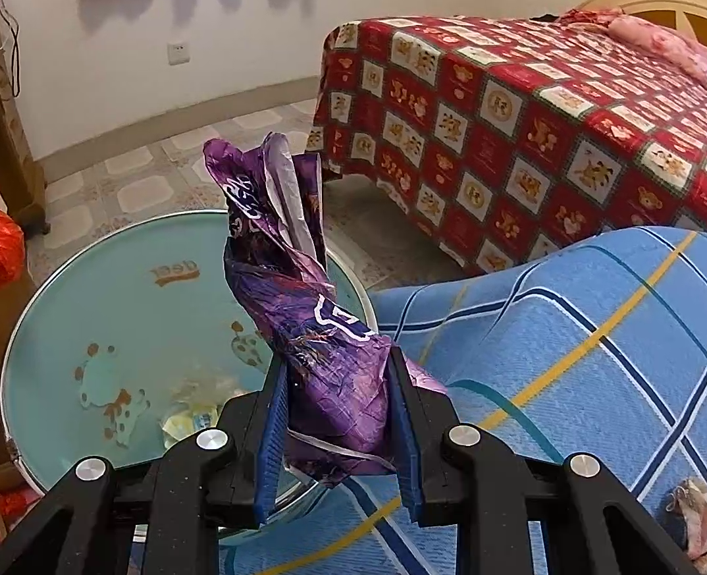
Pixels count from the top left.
[request] Report the point-to-point distance between the spot at pixel (31, 21) and the purple wrapper at (298, 303). [cm] No need to be exact.
[reply] 157
[request] Report the point-to-point distance between the spot at pixel (515, 28) and the spot at pixel (498, 310). [cm] No need to be exact.
[reply] 110
[request] Report the point-to-point distance between the spot at pixel (43, 5) and the spot at pixel (538, 469). [cm] No need to be exact.
[reply] 163
[request] Report the point-to-point distance between the spot at pixel (255, 303) and the spot at pixel (443, 491). [cm] No need to be exact.
[reply] 8
[request] Looking at this photo, what's the depth of the purple wrapper at (298, 303)? [cm] No need to be exact.
[reply] 12
[request] Please report the distance between the lens and the spot at pixel (31, 21). [cm] No need to be exact.
[reply] 82
